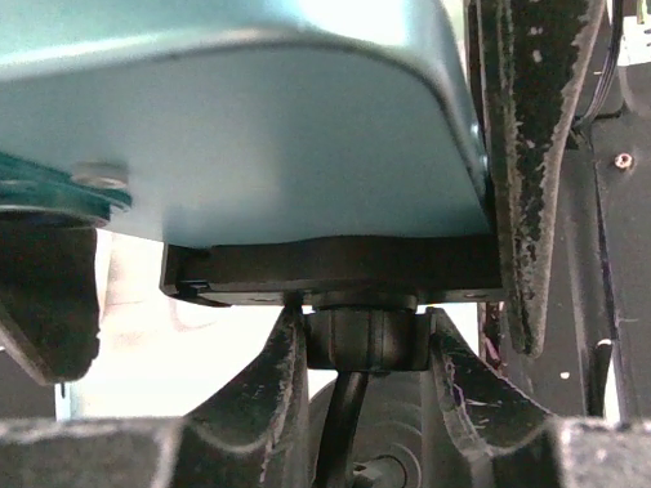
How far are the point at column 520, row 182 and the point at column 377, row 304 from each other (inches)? About 2.0 inches.
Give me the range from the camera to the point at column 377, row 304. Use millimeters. 118 millimeters from the camera.
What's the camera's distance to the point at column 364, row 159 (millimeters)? The depth is 75 millimeters.
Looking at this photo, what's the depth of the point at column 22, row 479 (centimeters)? Roughly 3.4 centimeters.
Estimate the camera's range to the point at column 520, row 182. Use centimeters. Approximately 7.5 centimeters.
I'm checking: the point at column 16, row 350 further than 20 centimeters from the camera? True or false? false
